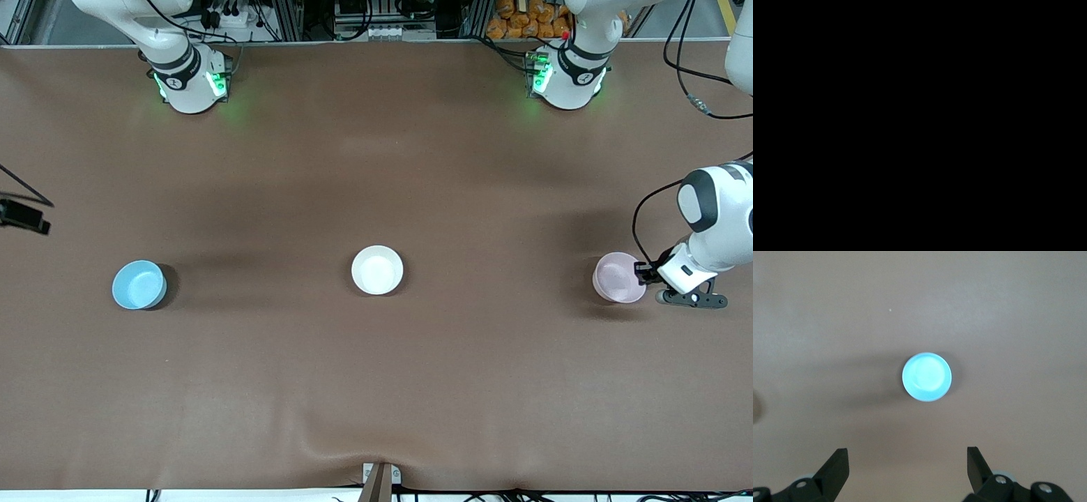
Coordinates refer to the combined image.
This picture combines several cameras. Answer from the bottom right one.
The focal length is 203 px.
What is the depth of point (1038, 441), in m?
0.564
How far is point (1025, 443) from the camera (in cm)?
56.8
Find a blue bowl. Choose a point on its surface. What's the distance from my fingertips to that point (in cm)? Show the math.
Where the fingertips would meet: pixel (907, 451), depth ≈ 16.4 cm
Blue bowl: pixel (927, 377), depth ≈ 53.9 cm
Forward = object depth - fingertip depth = 53.9 - 16.4 = 37.5 cm
Right of the fingertips ≈ 2.6 cm
Down from the fingertips ≈ -5.8 cm
Distance = √(forward² + right² + down²) = √(37.5² + 2.6² + (-5.8)²) = 38.0 cm
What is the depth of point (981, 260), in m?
0.475
